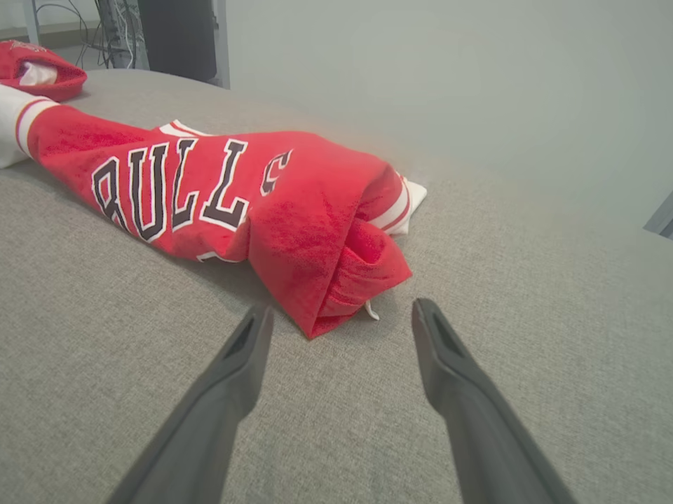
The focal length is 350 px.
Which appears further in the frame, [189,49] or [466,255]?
[189,49]

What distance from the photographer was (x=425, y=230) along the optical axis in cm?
27.1

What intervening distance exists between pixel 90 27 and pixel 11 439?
2.965 metres

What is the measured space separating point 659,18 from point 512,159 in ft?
0.895

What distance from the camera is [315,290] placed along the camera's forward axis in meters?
0.165

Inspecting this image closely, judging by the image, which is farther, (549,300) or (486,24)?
(486,24)

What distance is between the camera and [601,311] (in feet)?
0.738

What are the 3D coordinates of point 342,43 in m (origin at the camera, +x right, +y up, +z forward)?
(0.011, 0.423, 0.738)

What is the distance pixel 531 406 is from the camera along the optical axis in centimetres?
16.6

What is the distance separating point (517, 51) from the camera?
0.597m

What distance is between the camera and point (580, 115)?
59.3cm

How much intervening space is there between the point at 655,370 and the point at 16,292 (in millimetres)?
376

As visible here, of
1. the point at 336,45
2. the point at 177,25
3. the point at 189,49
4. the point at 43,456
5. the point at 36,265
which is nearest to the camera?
the point at 43,456

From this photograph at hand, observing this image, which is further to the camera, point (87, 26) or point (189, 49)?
point (87, 26)

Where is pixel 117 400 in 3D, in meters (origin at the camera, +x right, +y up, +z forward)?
(-0.103, -0.070, 0.156)

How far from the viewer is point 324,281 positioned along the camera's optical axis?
162 mm

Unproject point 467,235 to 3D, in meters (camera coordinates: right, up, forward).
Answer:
(0.102, 0.012, 0.273)

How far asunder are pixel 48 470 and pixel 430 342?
0.169m

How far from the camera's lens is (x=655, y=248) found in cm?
31.7

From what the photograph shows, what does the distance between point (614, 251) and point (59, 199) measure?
0.446 metres

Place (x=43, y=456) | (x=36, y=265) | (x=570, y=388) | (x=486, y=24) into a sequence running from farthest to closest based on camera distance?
(x=486, y=24)
(x=36, y=265)
(x=570, y=388)
(x=43, y=456)

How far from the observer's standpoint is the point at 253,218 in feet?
0.492

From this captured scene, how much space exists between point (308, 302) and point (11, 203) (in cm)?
24.0
